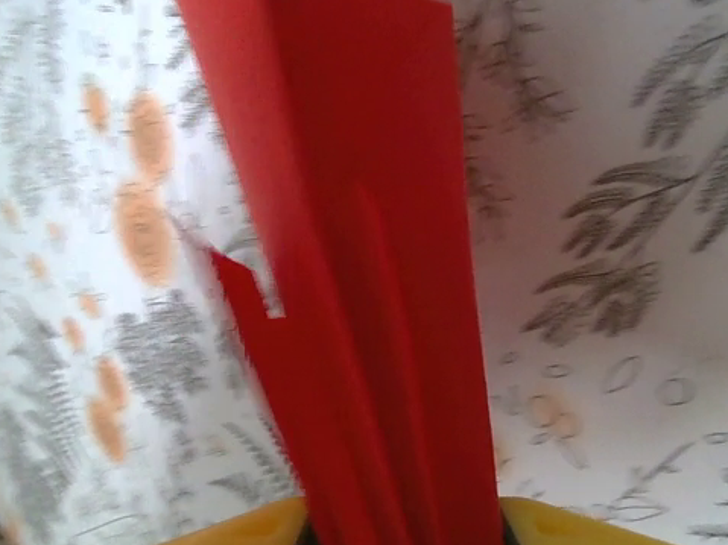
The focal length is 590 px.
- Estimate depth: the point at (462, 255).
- 8.7 cm
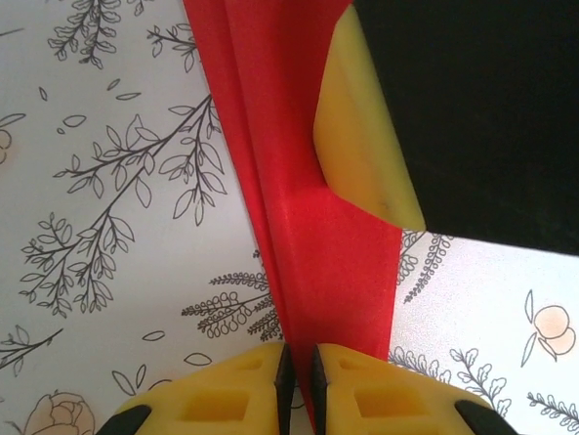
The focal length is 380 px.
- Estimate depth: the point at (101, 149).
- 9.3 cm
